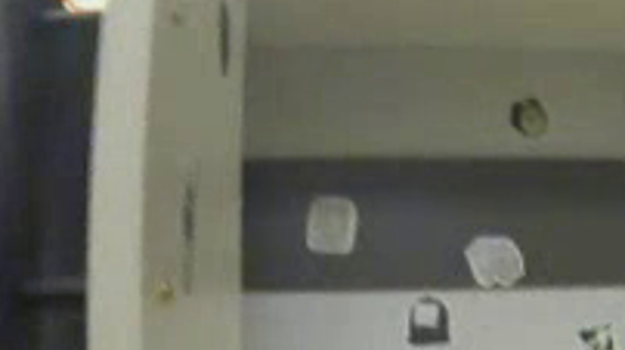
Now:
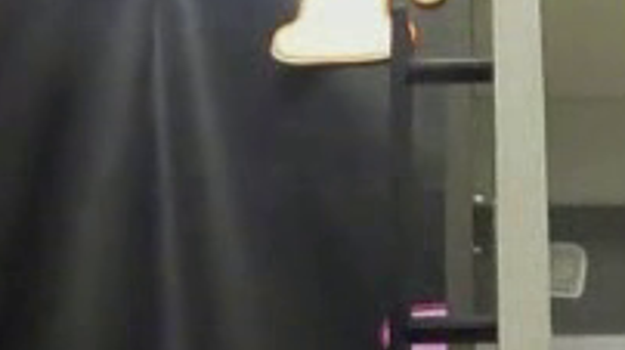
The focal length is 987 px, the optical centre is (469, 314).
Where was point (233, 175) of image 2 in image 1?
[30, 134]
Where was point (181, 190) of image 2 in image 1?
out of view
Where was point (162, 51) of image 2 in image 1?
out of view
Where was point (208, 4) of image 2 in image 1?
out of view
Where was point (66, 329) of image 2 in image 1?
out of view
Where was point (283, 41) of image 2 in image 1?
out of view
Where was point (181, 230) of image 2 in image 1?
out of view
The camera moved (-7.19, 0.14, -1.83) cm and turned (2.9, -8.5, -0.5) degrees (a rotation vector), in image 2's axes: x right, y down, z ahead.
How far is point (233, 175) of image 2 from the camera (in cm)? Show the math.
In image 1: (30, 134)
Lens distortion: too large to triangulate
Estimated depth ≈ 110.3 cm
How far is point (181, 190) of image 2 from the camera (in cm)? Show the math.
In image 1: out of view, so can't triangulate
Estimated depth ≈ 109.6 cm
